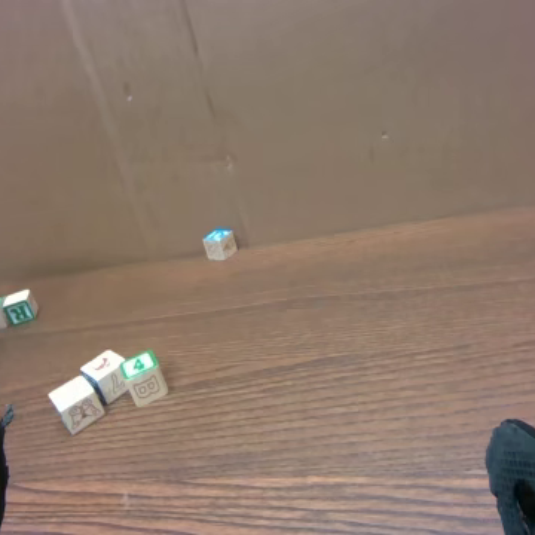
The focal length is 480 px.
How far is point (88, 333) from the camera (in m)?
0.538
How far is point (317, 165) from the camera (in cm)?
59.0
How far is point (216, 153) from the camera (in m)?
0.606
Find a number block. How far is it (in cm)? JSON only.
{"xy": [141, 373], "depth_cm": 39.5}
